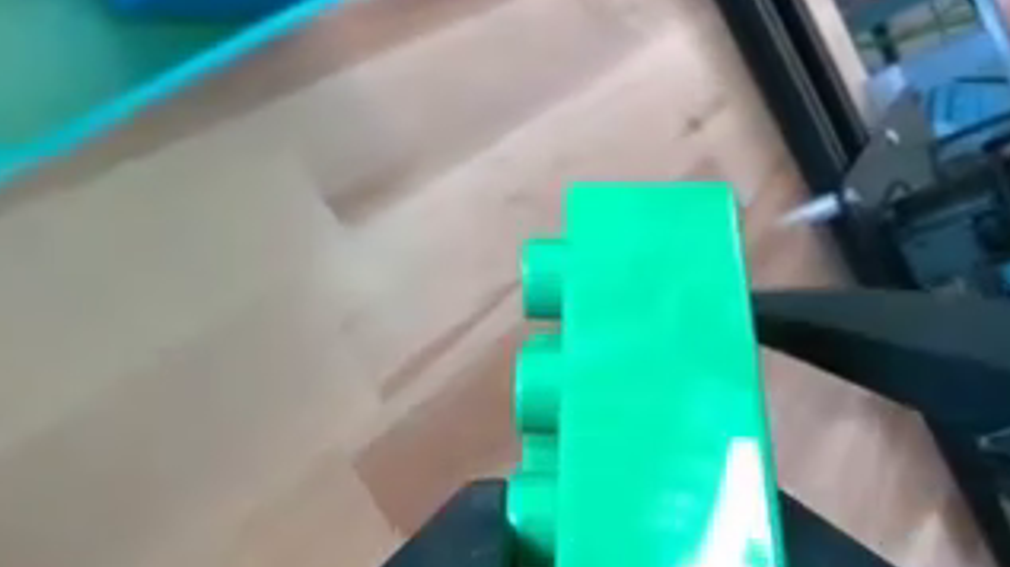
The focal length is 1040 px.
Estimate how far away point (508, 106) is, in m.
0.39
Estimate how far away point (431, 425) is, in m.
0.31
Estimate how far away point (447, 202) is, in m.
0.34
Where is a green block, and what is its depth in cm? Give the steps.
Pixel: (657, 523)
Opposite edges: (518, 543), (778, 511)
Size in the image = √((778 − 518)² + (543 − 511)²) = 262 px
Physical size ≈ 2.3 cm
Depth = focal length × physical size / size in the image = 1040 × 2.3 / 262 = 9.1 cm
